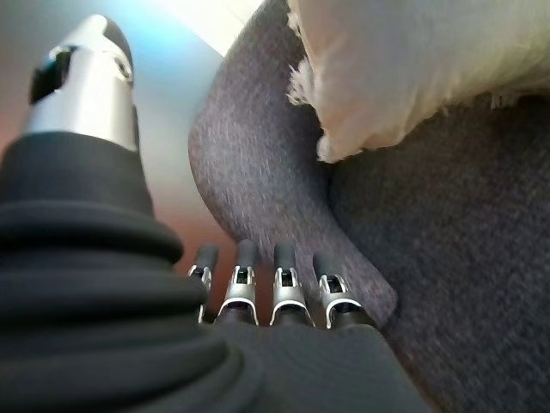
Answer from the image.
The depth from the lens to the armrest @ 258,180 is 44 cm.
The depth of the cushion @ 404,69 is 25 cm.
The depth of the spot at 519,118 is 31 cm.
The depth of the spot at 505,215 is 28 cm.
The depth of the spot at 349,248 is 41 cm.
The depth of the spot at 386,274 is 37 cm.
